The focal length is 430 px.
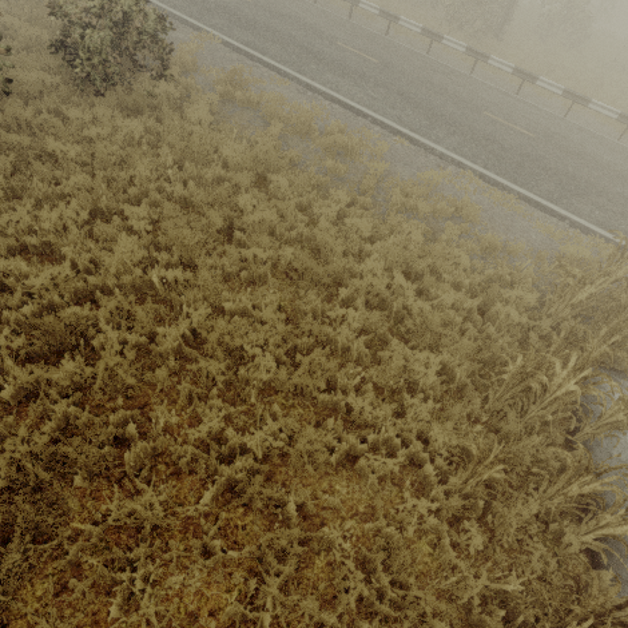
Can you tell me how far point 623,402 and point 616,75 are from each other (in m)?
23.9

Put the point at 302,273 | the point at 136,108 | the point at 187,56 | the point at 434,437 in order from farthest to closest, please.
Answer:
the point at 187,56 → the point at 136,108 → the point at 302,273 → the point at 434,437

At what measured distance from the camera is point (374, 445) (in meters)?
5.49

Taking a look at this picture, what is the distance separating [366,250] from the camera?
7903mm

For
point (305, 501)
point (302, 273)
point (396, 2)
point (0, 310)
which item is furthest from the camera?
point (396, 2)

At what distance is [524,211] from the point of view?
10.2 metres

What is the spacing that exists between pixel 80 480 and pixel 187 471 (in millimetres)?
1035

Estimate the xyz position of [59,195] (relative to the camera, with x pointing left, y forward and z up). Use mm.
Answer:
(4330, 7615, 2012)

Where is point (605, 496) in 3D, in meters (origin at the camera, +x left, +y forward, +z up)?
(-4.04, 5.64, -2.52)

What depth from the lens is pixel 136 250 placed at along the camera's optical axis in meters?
6.63

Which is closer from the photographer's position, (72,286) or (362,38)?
(72,286)

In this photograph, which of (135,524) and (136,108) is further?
(136,108)

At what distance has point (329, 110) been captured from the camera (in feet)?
39.3

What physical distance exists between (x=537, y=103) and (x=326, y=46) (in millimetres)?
8414

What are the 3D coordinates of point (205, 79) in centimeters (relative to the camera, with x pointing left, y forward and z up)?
(287, 1173, 625)

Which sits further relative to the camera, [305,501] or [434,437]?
[434,437]

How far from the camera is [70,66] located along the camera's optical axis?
389 inches

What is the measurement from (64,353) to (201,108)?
6.43 meters

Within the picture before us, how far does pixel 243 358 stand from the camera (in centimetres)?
610

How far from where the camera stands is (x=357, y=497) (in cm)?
503

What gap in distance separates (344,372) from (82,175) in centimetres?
550

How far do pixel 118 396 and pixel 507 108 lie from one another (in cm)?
1488

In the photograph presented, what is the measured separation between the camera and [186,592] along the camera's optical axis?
4.10 metres
